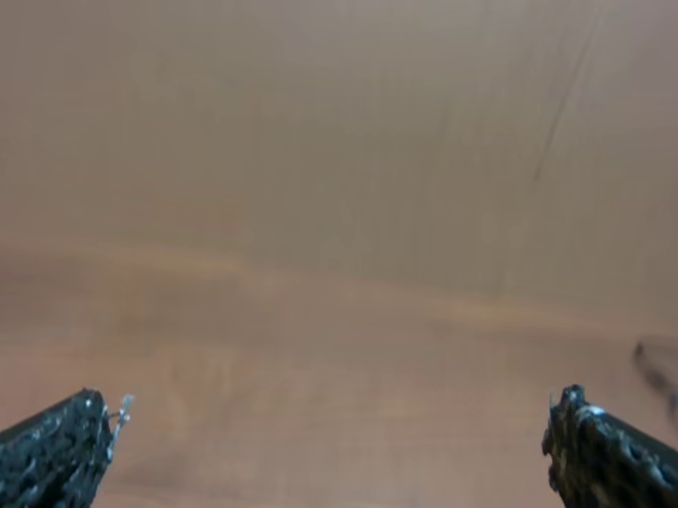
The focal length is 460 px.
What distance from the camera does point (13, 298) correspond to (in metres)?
0.45

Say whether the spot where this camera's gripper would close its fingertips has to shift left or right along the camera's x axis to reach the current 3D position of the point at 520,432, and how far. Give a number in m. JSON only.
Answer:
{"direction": "right", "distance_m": 0.162}

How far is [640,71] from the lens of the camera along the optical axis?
0.57m

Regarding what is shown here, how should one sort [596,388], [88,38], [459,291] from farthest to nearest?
[459,291]
[88,38]
[596,388]

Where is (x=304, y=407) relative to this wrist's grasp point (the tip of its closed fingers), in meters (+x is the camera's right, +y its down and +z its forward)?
(-0.028, 0.095, 0.290)

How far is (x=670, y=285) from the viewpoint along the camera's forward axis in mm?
695

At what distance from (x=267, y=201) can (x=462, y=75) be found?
11.50 inches

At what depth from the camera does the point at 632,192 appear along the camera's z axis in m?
0.63

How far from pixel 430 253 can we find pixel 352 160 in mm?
174

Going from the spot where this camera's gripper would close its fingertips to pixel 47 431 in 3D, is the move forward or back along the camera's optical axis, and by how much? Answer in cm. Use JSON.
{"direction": "back", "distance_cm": 1.9}

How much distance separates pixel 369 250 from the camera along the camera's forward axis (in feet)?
2.12

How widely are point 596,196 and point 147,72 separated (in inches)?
23.93

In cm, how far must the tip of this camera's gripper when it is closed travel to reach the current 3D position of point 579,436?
4.8

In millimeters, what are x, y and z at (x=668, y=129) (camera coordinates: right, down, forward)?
(435, -165, 602)

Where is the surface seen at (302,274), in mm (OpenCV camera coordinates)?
(-49, 28, 621)

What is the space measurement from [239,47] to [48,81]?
233mm

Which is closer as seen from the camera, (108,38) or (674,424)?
(674,424)

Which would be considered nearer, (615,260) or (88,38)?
(88,38)

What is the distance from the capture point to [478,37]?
548mm

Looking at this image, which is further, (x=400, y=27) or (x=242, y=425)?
(x=400, y=27)

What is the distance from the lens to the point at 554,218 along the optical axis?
2.107ft

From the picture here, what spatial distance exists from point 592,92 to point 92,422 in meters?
0.66

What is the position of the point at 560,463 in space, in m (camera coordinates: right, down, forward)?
(0.046, 0.044, 0.095)

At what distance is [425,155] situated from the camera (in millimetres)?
599

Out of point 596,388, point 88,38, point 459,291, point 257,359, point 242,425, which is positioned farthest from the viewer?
point 459,291

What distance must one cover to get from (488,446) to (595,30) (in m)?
0.50

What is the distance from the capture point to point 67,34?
0.52m
